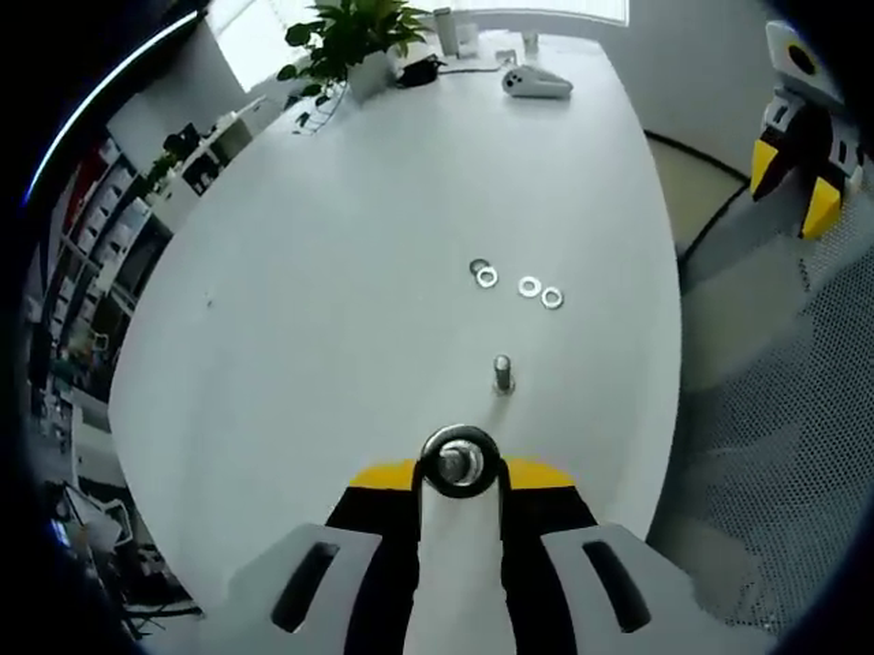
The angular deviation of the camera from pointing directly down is 28°.
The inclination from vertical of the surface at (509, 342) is 90°.
